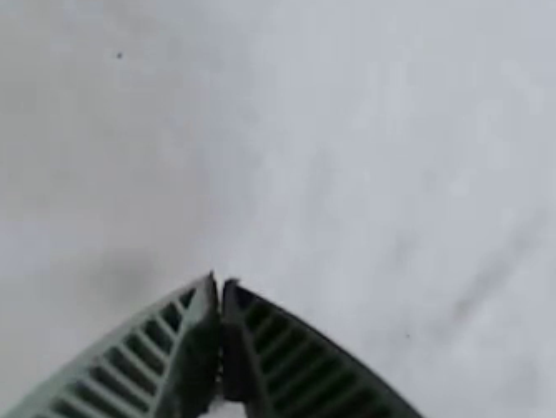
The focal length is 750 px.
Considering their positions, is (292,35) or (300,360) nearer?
(300,360)

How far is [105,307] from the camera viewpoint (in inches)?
5.51

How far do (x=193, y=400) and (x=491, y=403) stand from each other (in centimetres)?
6.4

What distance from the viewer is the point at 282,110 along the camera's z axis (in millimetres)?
136

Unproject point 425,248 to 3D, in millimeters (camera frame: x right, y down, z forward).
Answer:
(27, 7, 140)

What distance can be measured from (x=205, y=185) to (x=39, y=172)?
0.030m

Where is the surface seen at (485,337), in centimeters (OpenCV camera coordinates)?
(3.9, 2.4, 14.3)

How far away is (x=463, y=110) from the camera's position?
0.449 feet

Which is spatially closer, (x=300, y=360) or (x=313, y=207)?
(x=300, y=360)

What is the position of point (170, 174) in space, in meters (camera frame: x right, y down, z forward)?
(-0.020, -0.006, 0.137)

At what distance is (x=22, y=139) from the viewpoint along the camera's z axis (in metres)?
0.135

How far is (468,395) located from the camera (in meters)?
0.145

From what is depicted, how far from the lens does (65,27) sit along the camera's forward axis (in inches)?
5.20

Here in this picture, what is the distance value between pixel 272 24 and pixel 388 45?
21mm

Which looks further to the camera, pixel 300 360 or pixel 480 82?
pixel 480 82

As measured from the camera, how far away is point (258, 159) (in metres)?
0.137

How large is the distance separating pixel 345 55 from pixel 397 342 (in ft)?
0.178

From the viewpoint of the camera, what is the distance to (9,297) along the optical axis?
0.456 feet

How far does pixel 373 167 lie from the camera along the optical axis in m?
0.138

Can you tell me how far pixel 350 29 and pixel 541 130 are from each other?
0.130 feet

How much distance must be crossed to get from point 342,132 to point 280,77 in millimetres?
15
